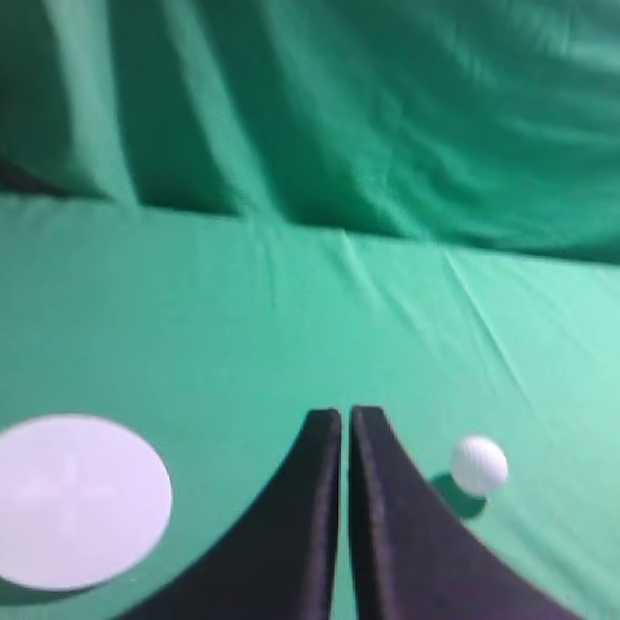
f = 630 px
Which way, up or down in its own camera frame, should the end effector shift to point directly at the plate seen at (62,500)? Reply in plain English. Down from the camera's view.
gripper pushed 0.5 m where it points... still short of the plate? no
Relative to the gripper, is the plate on the left? yes
